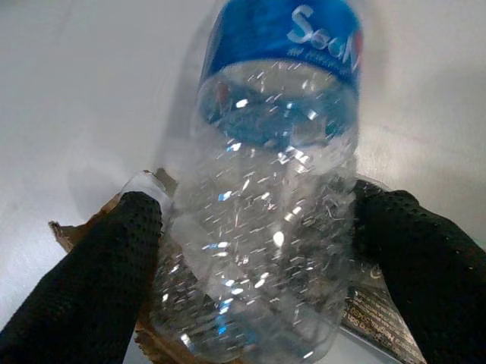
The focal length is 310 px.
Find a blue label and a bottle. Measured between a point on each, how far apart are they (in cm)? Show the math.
Blue label: at (313, 32), depth ≈ 8.4 cm
Bottle: at (252, 276), depth ≈ 7.3 cm
Difference across the image ≈ 6.5 cm
Depth difference = 8.4 − 7.3 = 1.1 cm
Distance = √(difference across the image² + depth difference²) = √(6.5² + 1.1²) = 6.6 cm
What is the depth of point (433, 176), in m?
0.126
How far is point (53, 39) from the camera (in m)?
0.126
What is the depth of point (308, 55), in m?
0.081
